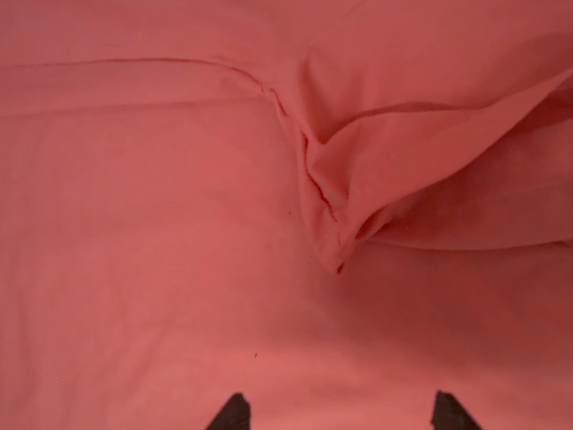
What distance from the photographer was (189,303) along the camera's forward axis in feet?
0.515

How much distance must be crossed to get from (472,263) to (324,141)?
75 millimetres

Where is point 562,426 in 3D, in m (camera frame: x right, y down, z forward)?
(0.109, 0.079, 0.112)

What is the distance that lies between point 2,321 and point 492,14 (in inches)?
10.20

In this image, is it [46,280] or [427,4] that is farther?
[46,280]

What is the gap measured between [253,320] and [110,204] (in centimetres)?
8.4

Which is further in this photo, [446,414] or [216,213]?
[216,213]

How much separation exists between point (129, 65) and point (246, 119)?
0.190 feet

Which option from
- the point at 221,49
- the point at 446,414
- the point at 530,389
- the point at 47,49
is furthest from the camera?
the point at 47,49

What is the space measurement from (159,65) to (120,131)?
1.36 inches

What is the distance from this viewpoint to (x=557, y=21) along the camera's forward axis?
109 mm

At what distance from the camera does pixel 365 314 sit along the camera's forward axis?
5.27 inches

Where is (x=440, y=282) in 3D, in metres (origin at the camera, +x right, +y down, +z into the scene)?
(0.063, 0.026, 0.125)

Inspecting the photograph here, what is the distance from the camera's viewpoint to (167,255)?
0.160 m

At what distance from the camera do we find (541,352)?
0.373 feet

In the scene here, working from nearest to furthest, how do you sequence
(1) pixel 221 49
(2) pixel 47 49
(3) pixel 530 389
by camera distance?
(3) pixel 530 389 → (1) pixel 221 49 → (2) pixel 47 49

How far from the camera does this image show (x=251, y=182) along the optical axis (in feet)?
0.486

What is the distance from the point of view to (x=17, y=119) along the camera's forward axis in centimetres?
18.2

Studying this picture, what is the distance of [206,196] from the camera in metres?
0.154

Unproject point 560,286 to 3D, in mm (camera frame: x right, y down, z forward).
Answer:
(107, 26, 112)

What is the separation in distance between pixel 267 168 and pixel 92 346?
0.117 metres

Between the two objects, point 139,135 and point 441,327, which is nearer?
point 441,327

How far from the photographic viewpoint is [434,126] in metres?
0.111
